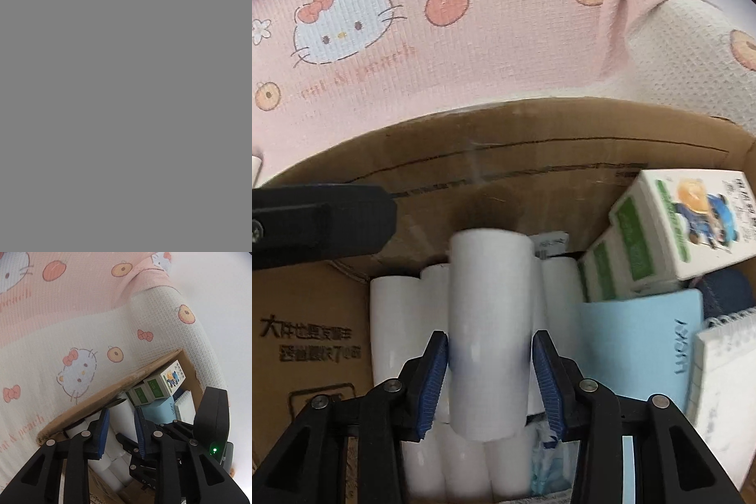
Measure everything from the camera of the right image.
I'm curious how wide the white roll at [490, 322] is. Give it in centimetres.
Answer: 3.7
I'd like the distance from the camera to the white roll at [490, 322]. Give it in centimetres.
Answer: 10.4
